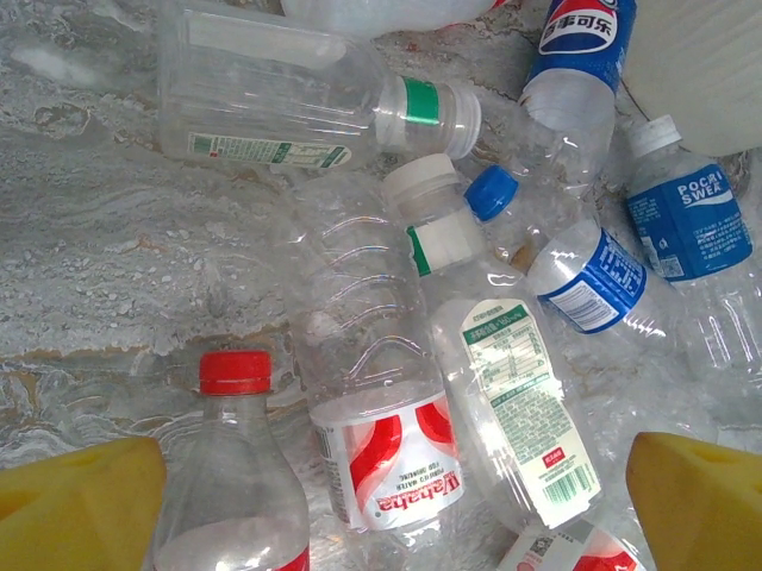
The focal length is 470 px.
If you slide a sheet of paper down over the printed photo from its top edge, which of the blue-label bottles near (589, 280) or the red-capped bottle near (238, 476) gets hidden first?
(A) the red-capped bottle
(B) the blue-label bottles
B
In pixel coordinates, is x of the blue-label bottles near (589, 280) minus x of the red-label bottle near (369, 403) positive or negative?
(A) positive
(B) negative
A
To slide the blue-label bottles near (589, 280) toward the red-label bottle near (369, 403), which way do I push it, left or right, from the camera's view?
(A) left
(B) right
A
